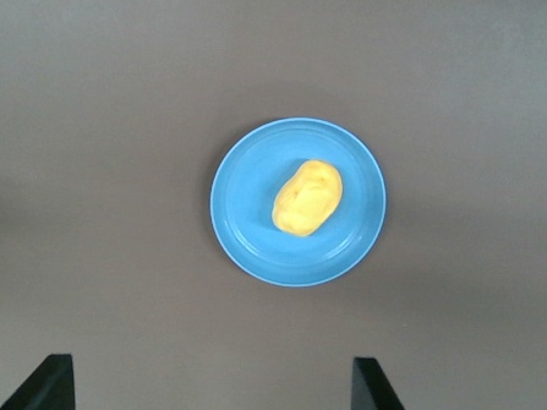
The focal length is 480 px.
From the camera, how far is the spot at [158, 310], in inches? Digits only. 23.4
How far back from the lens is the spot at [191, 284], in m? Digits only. 0.586
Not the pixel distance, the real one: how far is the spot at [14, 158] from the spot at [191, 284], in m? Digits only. 0.258
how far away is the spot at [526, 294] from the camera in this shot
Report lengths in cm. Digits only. 60.8
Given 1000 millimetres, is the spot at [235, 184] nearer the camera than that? Yes
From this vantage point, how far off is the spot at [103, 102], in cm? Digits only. 52.2
